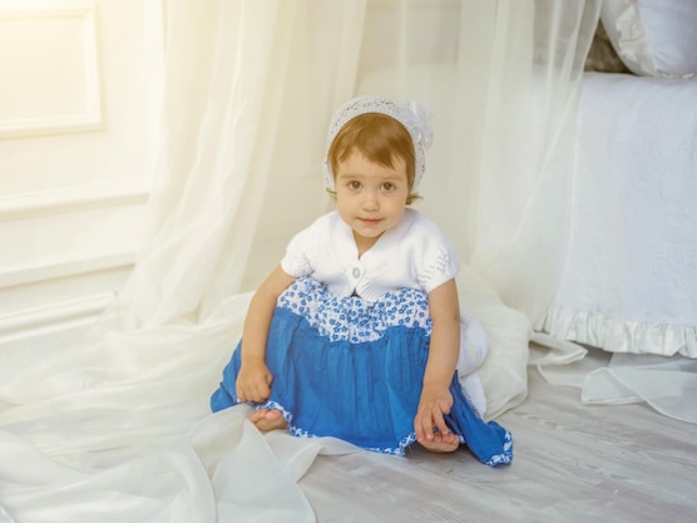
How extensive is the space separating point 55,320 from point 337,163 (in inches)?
28.0

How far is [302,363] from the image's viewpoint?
176 centimetres

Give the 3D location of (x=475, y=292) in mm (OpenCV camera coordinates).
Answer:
(257, 63, 2175)

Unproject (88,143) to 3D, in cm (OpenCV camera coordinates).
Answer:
(-52, -23, 213)

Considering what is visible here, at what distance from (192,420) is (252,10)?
77 cm

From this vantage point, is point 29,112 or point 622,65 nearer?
point 29,112

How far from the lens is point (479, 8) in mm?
2257

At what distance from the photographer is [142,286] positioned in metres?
2.09

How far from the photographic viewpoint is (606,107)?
7.09 ft

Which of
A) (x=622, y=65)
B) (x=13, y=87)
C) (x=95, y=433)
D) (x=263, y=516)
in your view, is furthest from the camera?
(x=622, y=65)

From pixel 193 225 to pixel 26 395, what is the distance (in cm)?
46

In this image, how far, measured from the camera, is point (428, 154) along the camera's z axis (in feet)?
7.61

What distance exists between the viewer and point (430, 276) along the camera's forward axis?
5.77 feet

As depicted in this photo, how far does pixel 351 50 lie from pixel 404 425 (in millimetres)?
868

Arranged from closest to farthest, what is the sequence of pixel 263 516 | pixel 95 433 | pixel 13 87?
pixel 263 516 < pixel 95 433 < pixel 13 87

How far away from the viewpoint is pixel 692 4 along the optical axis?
232 cm

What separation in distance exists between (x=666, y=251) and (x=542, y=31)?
545mm

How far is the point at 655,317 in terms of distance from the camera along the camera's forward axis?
6.80 feet

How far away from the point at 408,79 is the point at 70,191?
2.39ft

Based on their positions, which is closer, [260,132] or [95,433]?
[95,433]

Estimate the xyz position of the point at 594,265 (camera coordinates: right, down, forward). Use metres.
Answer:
(0.50, 0.01, 2.17)

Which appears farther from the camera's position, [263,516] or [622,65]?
[622,65]

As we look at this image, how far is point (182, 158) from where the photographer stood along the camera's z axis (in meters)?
2.09
